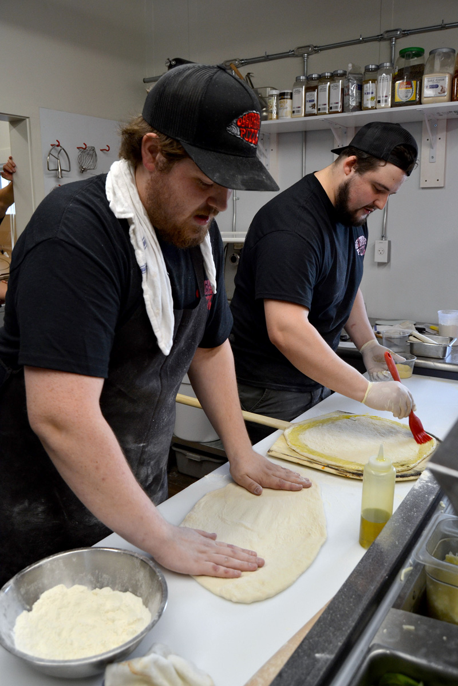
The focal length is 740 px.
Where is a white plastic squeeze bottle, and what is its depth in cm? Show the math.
Position in the image: (377, 496)
Edge pixels: (367, 546), (382, 445)
Span in the image = √((382 − 367)² + (546 − 445)²) = 102 px
True span ≈ 19.1 cm
Distance from the camera = focal length × true span ÷ span in the image = 740 × 19.1 ÷ 102 = 138.6 cm
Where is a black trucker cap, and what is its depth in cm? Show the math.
Position in the image: (212, 123)
Edge pixels: (167, 72), (269, 190)
Span in the image = √((269 − 167)² + (190 − 72)²) = 156 px
True span ≈ 27.3 cm
Distance from the camera = focal length × true span ÷ span in the image = 740 × 27.3 ÷ 156 = 129.5 cm
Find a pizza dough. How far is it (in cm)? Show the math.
Position in the image: (355, 441)
Edge pixels: (284, 435), (434, 448)
Span in the image = √((434 − 284)² + (448 − 435)²) = 151 px
True span ≈ 37.4 cm
Distance from the camera = focal length × true span ÷ span in the image = 740 × 37.4 ÷ 151 = 183.3 cm
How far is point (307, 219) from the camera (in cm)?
206.3
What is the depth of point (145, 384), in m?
1.505
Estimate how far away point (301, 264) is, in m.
1.983
